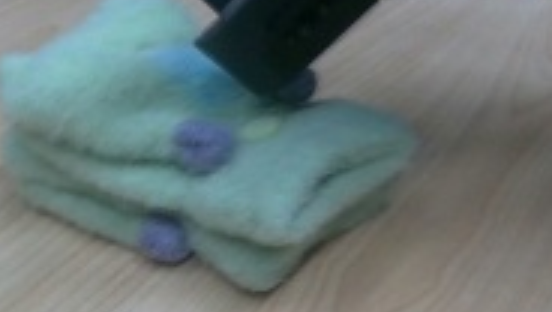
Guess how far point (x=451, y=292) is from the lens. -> About 17.6 centimetres
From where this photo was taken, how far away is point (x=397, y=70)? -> About 28.1 centimetres
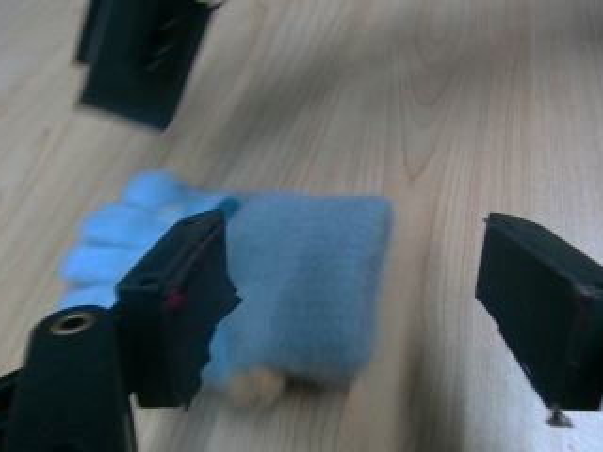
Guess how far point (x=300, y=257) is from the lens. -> About 14.2 centimetres
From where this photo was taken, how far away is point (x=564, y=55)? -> About 19.3 centimetres
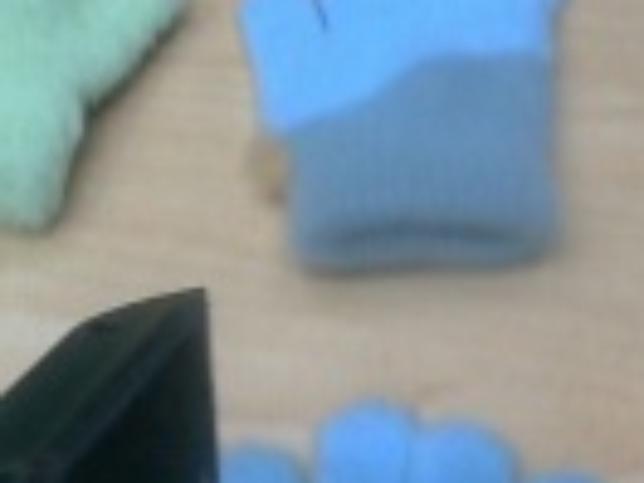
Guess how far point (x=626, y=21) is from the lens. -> About 28.6 centimetres
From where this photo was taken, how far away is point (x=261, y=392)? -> About 21.7 centimetres
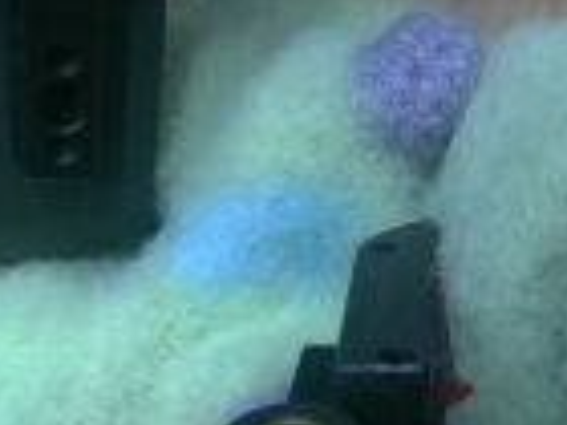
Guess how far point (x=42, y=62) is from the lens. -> About 8.9 centimetres
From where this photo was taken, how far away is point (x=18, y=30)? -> About 9.2 centimetres
